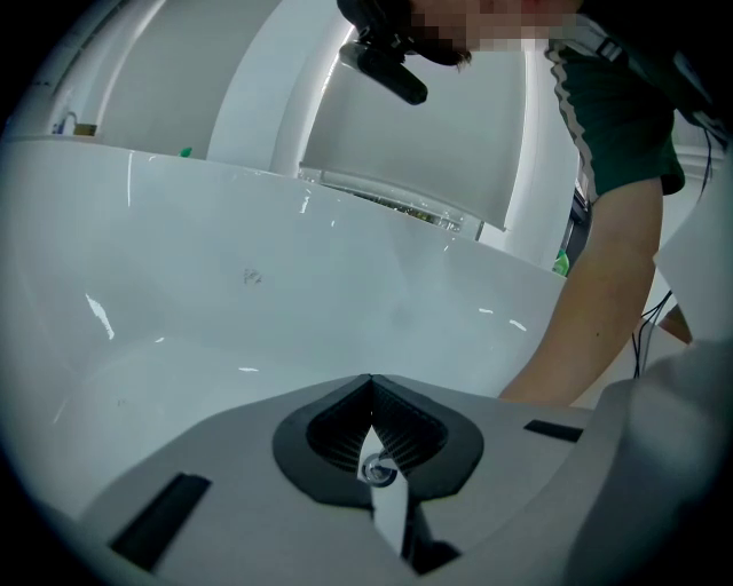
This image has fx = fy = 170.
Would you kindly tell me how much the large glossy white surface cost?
Sorry, the photo can't show that.
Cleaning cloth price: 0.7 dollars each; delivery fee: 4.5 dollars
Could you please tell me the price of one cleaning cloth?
0.7 dollars
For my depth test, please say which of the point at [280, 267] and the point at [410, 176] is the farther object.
the point at [410, 176]
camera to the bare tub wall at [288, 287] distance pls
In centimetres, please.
31.4 centimetres
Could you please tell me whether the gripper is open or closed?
Closed, with its tips touching.
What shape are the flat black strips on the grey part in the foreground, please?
The flat black strips are roughly rectangular.
